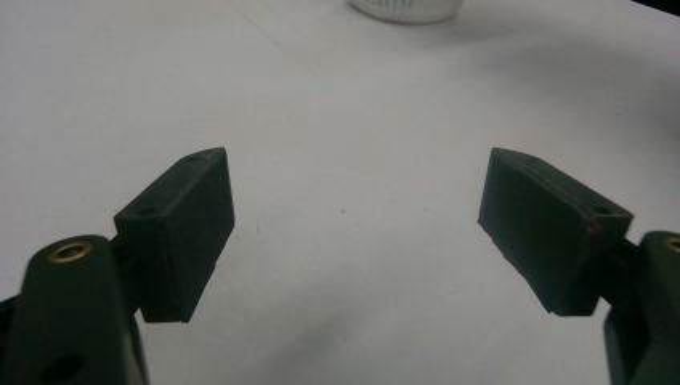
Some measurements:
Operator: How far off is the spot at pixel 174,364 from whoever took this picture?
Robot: That's 12.0 cm.
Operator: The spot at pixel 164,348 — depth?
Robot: About 12.3 cm from the camera.
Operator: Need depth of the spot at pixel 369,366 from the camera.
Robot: I'd estimate 12.8 cm.
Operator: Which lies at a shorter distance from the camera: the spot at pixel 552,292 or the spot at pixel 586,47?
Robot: The spot at pixel 552,292 is closer.
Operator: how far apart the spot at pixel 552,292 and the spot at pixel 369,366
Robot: Best guess: 7.3 cm.
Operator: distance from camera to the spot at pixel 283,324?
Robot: The spot at pixel 283,324 sits about 13.4 cm away.
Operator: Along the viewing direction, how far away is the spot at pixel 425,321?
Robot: The camera is 14.2 cm from the spot at pixel 425,321.
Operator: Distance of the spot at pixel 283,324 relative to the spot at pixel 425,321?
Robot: Around 5.8 cm.
